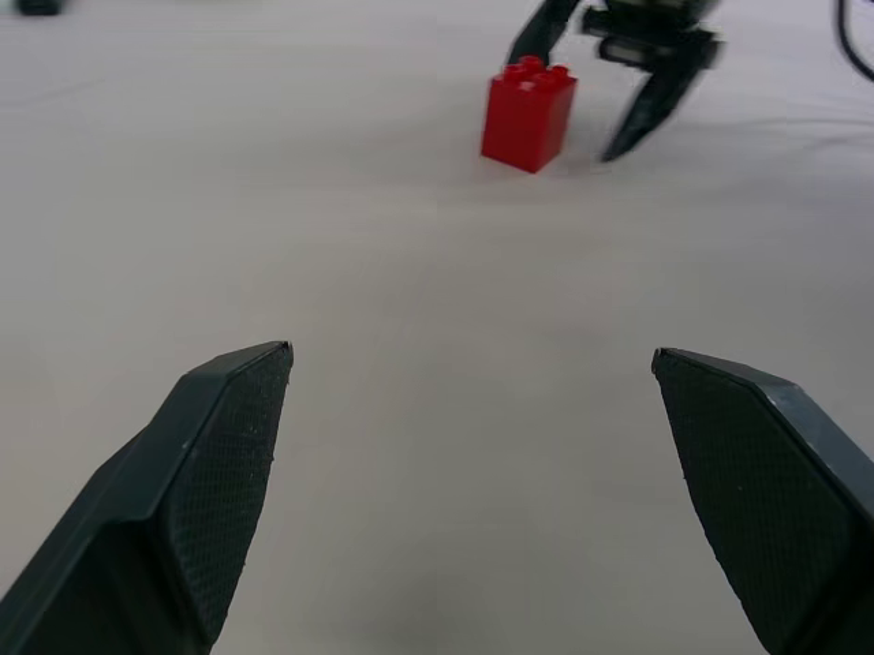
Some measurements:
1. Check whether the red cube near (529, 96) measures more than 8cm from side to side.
no
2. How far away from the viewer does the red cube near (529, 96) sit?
0.255m
